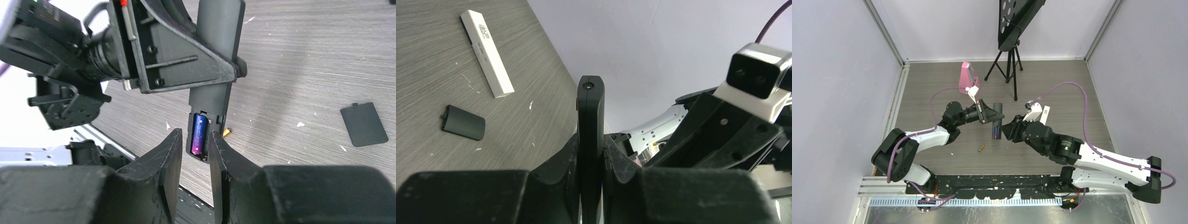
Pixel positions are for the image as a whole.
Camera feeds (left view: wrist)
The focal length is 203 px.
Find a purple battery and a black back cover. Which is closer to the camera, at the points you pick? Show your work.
Purple battery: pixel (198, 133), depth ≈ 19.5 cm
Black back cover: pixel (364, 123), depth ≈ 27.2 cm
Depths: 19.5 < 27.2
Closer to the camera: purple battery
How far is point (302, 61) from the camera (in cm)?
34.2
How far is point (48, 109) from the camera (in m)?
0.242
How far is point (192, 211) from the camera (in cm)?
38.7
